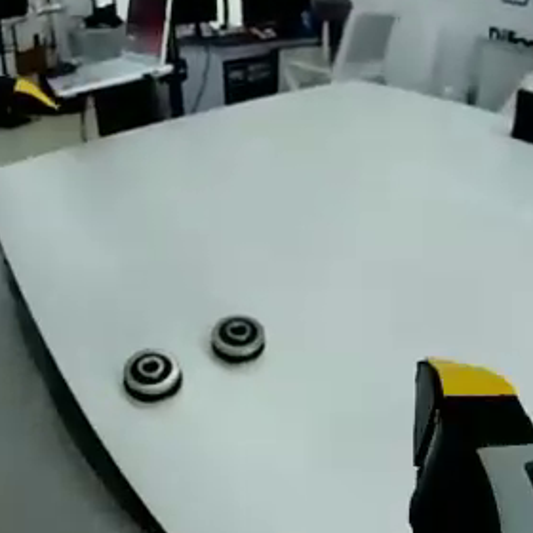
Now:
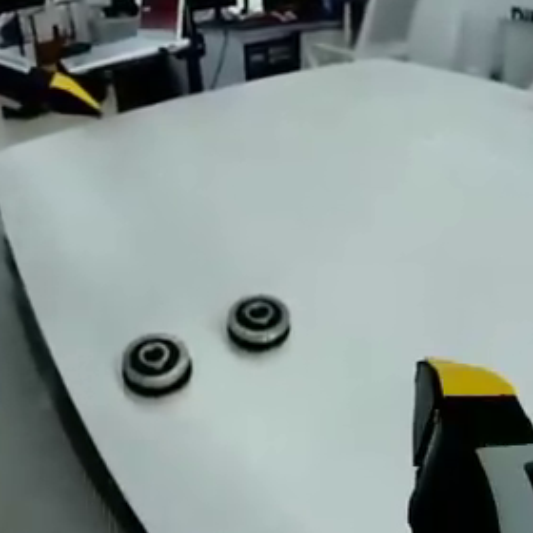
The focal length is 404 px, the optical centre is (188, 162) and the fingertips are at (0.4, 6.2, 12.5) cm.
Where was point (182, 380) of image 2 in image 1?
[175, 389]
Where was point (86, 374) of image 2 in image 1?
[90, 382]
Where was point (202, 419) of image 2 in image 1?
[195, 423]
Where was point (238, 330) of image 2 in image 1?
[221, 345]
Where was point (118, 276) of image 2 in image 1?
[114, 296]
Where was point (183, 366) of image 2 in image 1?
[175, 376]
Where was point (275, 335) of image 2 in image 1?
[252, 350]
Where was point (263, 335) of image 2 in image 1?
[242, 350]
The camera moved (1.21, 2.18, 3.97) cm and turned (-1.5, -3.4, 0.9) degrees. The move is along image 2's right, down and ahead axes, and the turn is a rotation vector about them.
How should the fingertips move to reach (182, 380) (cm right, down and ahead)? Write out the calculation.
Match in image 1: (175, 389)
Lens distortion: large, but it mostly cancels out here
Corrected for the turn = (175, 389) rotated by (1.5, 3.4, -0.9) degrees = (202, 375)
Shift in x = 202 - 182 = 20 px
Pixels from centre = 202 - 188 = 14 px
Depth = (focal length * move right - pixels from centre * move ahead) / shift = (404 * 1.21 - 14 * 3.97) / 20 = (488.84 - 55.58) / 20 = 433.26 / 20 = 21.7 cm
Right of the camera ≈ -0.3 cm
Down from the camera ≈ 13.2 cm
From the fingertips = (right, down, depth) - fingertips = (-0.3, 13.2, 21.7) - (0.4, 6.2, 12.5) = (-0.7, 7.0, 9.2) cm
Between the fingers? no
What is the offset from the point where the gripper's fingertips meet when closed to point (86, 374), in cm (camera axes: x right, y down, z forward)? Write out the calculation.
Match in image 1: (90, 382)
Lens distortion: large, but it mostly cancels out here
Corrected for the turn = (90, 382) rotated by (1.5, 3.4, -0.9) degrees = (119, 367)
Shift in x = 119 - 86 = 33 px
Pixels from centre = 119 - 188 = -69 px
Depth = (focal length * move right - pixels from centre * move ahead) / shift = (404 * 1.21 - (-69) * 3.97) / 33 = (488.84 - (-273.93)) / 33 = 762.77 / 33 = 23.1 cm
Right of the camera ≈ -6.6 cm
Down from the camera ≈ 13.8 cm
From the fingertips = (right, down, depth) - fingertips = (-6.6, 13.8, 23.1) - (0.4, 6.2, 12.5) = (-7.0, 7.6, 10.6) cm
Between the fingers? no
